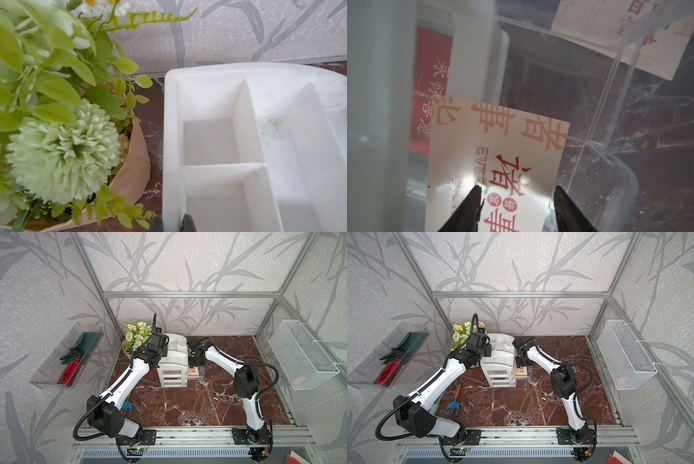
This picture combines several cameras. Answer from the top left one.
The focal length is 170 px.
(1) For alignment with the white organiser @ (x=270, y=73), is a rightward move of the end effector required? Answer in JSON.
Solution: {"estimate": true}
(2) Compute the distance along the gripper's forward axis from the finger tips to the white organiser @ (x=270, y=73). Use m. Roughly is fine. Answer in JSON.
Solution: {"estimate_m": 0.07}
